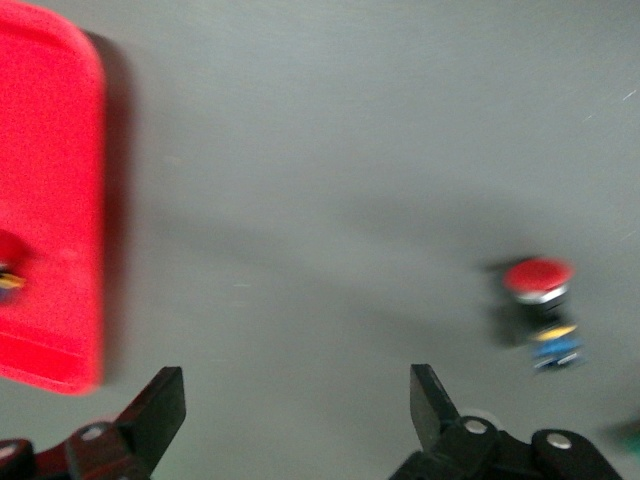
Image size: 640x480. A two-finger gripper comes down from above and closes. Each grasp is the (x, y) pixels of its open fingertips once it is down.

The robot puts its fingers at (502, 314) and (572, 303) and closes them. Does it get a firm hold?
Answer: Yes

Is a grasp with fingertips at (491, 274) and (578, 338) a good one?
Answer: Yes

